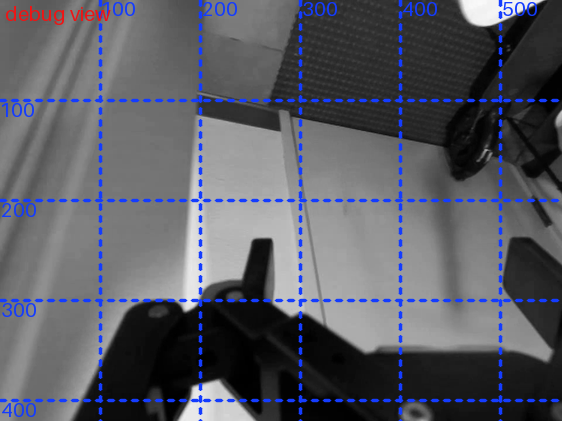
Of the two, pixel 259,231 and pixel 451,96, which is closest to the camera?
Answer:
pixel 259,231
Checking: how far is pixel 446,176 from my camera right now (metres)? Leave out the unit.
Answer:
1.47
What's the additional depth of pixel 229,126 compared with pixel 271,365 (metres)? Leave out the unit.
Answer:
1.14
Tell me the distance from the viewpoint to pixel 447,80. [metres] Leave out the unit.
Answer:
1.35
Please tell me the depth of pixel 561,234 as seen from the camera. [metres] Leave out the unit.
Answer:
1.42
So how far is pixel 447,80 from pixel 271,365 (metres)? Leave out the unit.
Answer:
1.44
